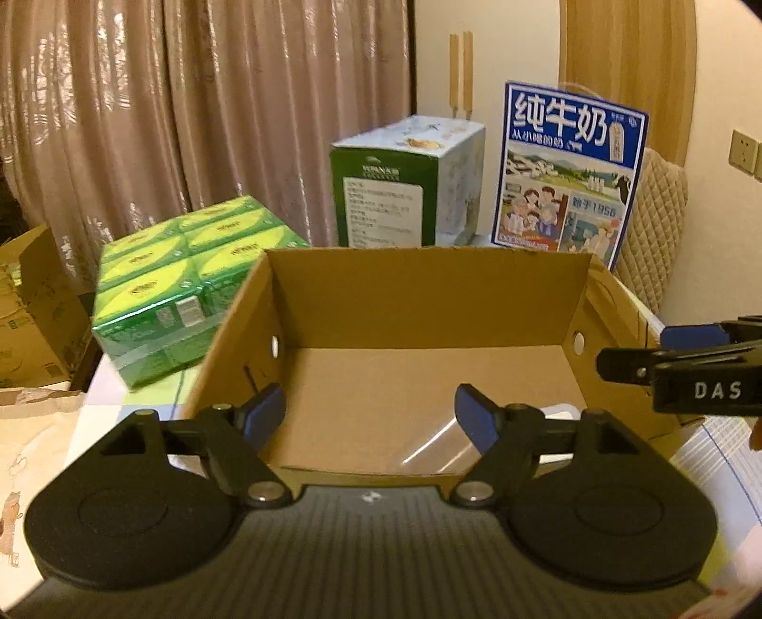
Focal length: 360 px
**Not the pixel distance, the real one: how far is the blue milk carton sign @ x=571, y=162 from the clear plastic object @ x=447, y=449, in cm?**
44.1 cm

